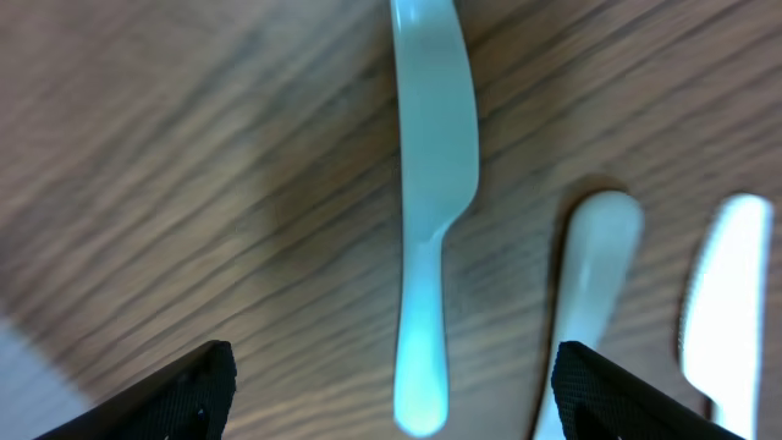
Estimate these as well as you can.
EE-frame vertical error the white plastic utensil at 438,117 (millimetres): up 50
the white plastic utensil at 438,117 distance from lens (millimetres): 112
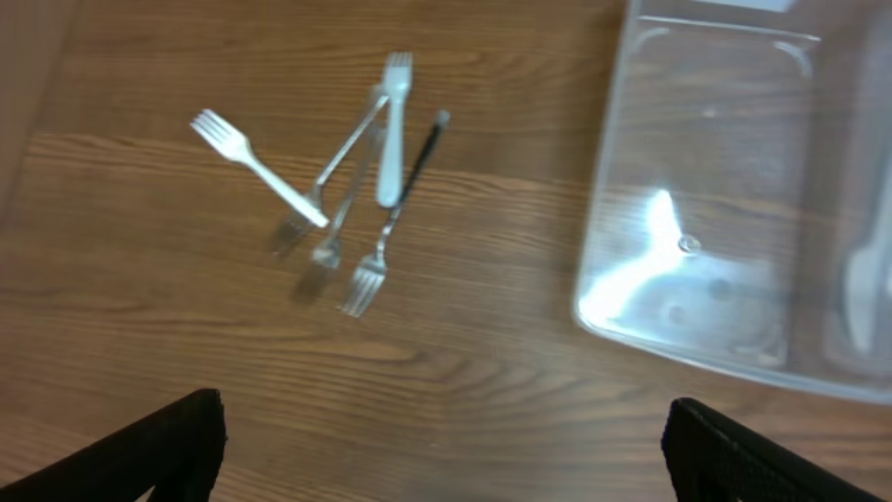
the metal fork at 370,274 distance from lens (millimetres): 398
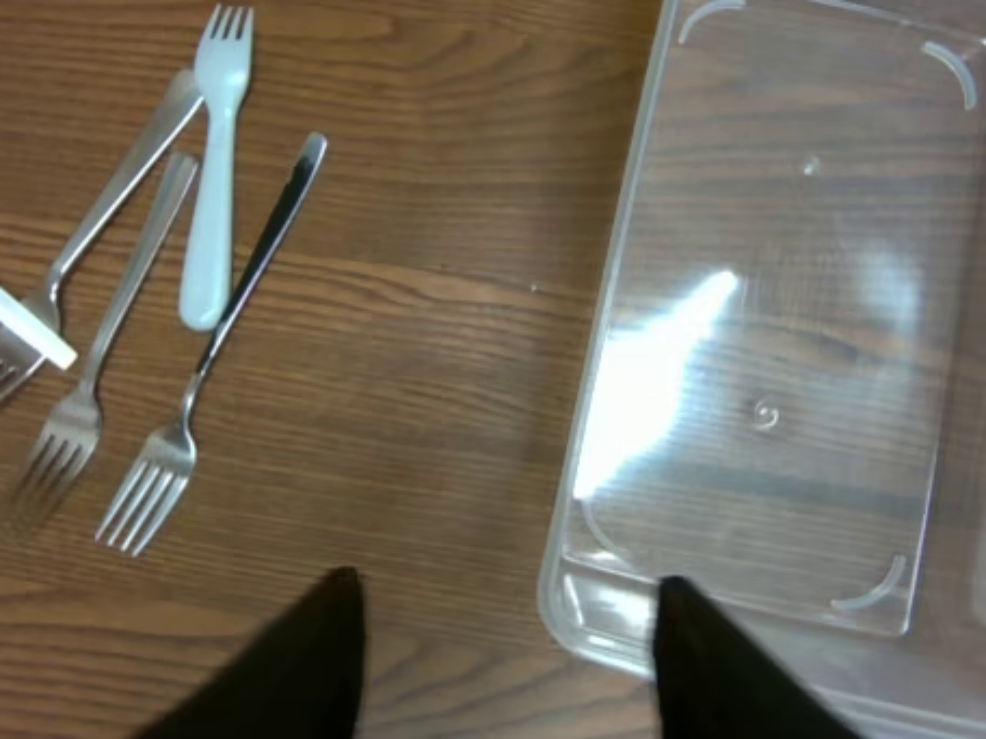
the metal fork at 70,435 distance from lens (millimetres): 308
